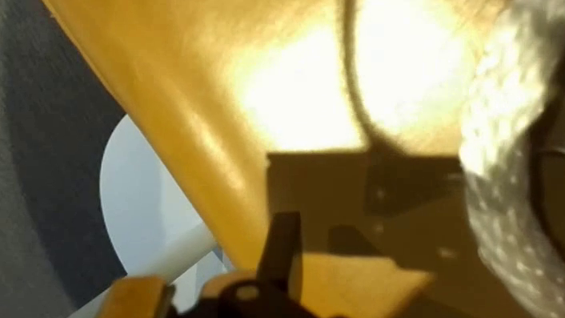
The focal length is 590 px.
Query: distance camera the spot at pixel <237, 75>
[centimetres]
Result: 18.9
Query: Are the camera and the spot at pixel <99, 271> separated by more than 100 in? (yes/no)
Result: No.
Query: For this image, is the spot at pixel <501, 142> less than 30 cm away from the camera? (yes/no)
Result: Yes.
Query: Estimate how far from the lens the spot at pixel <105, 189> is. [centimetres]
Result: 135.4
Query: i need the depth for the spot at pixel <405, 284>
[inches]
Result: 7.3
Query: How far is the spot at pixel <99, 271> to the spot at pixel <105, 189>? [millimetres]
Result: 250
